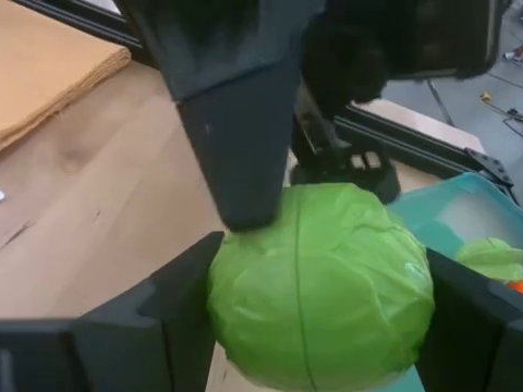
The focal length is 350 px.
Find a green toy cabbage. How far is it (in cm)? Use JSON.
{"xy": [321, 303], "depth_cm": 6.7}
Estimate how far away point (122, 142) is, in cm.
33.9
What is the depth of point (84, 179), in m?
0.294
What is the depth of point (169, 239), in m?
0.280
